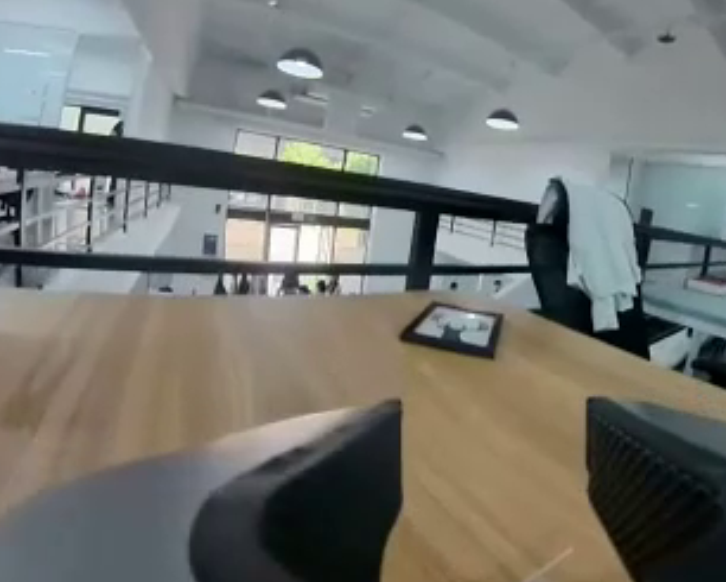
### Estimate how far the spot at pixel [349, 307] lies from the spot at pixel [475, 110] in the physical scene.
roughly 6209 millimeters

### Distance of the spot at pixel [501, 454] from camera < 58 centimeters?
Yes

